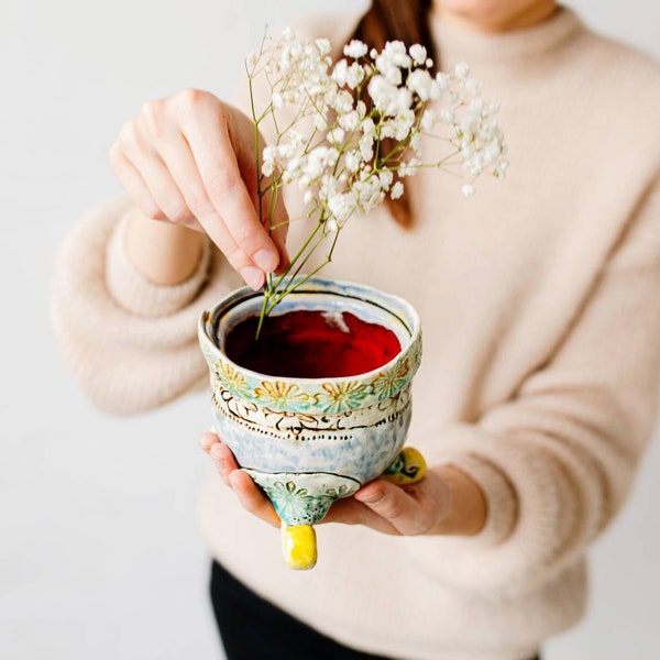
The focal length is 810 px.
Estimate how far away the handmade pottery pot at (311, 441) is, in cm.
50.5
